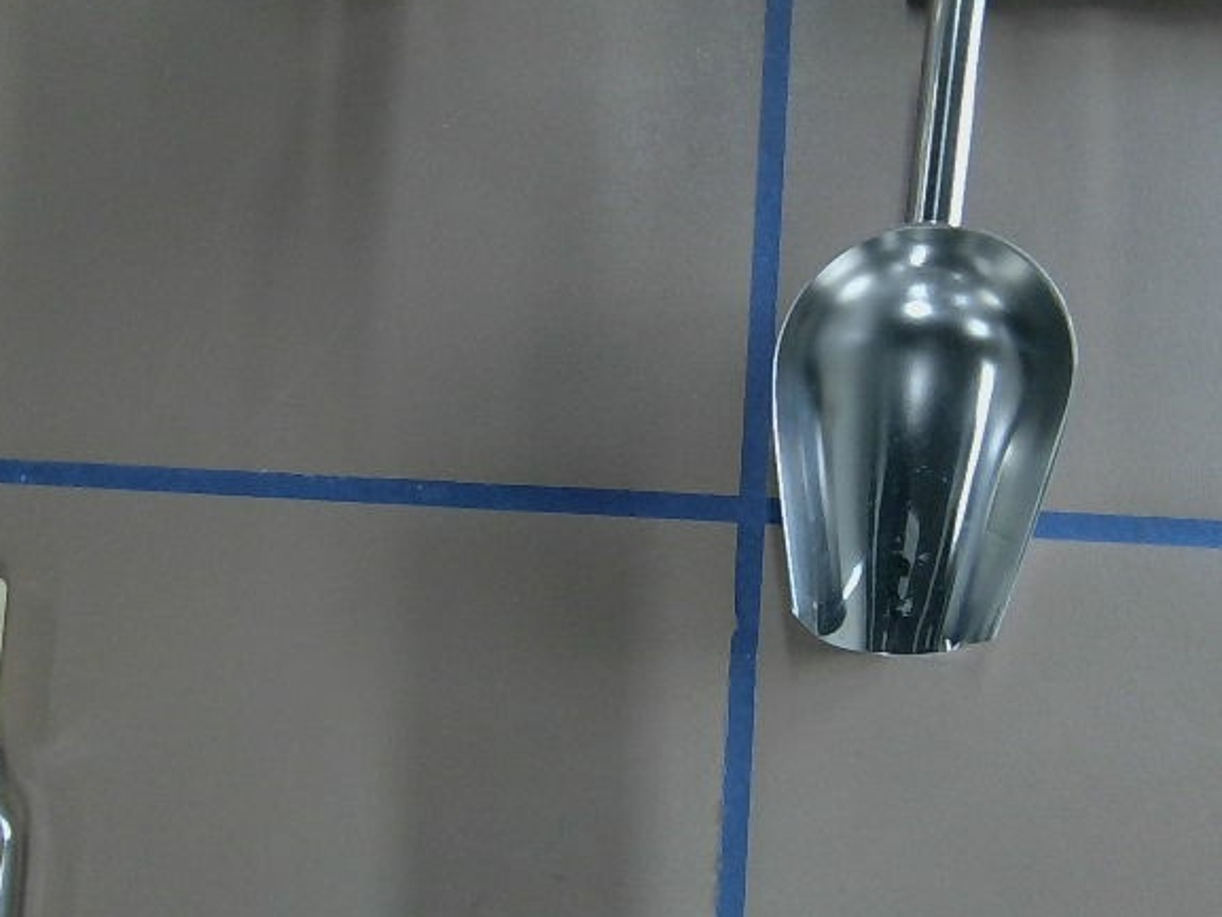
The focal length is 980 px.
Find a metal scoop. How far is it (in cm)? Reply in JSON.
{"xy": [928, 350], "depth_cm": 32.9}
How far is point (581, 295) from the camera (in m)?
0.376
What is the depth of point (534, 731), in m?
0.366
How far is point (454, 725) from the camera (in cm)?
36.8
